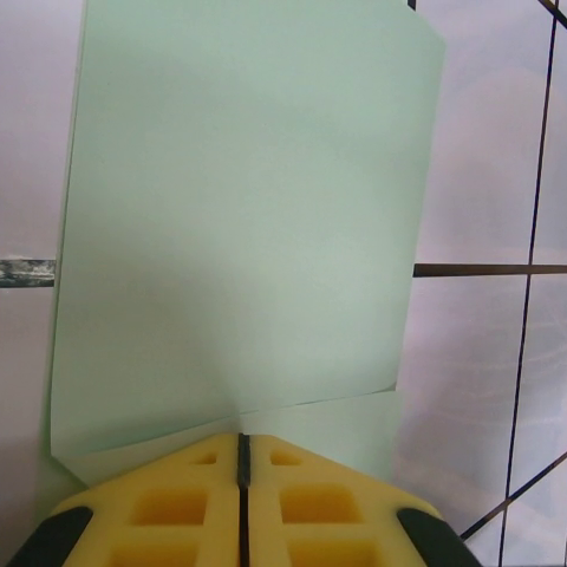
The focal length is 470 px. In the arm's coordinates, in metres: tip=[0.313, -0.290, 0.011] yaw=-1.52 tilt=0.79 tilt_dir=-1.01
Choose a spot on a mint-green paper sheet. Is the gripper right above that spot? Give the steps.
Mint-green paper sheet: pixel (248, 165)
Where the gripper would land: (234, 451)
Offset right in the image: about 0.003 m
Offset up in the image: about 0.058 m
Image right, in the arm's axes = (cos(yaw), sin(yaw)) = (cos(-1.52), sin(-1.52)) = (0.051, -0.999)
Image up, in the arm's axes = (-sin(yaw), cos(yaw)) = (0.999, 0.051)
Move = offset right * image right + offset up * image up = 0.003 * (0.051, -0.999) + 0.058 * (0.999, 0.051) = (0.058, 0.000) m
New position = tip + move = (0.313, -0.290) + (0.058, 0.000) = (0.371, -0.290) m
Length of the move = sqrt(0.058^2 + 0.000^2) = 0.058 m
Lined up (within 0.02 m)? 0.058 >= 0.02, so no
